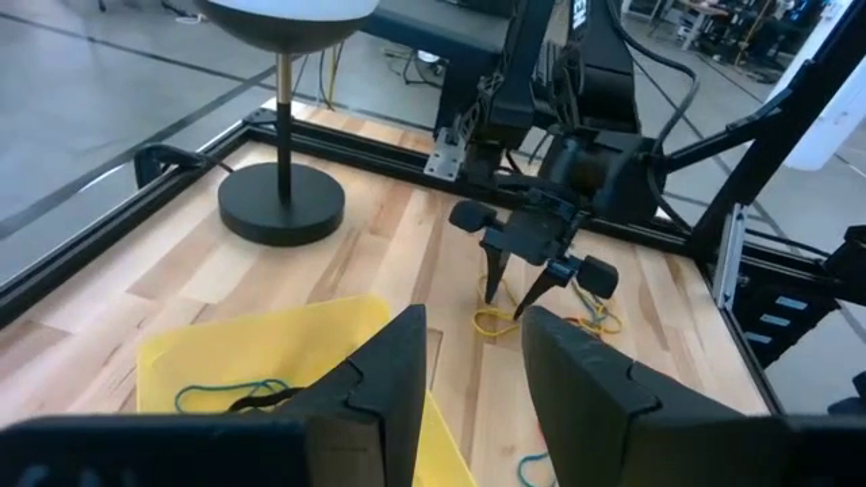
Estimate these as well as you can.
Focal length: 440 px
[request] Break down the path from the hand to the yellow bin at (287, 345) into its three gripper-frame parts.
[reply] Left: 14.2 centimeters / down: 15.6 centimeters / forward: 23.4 centimeters
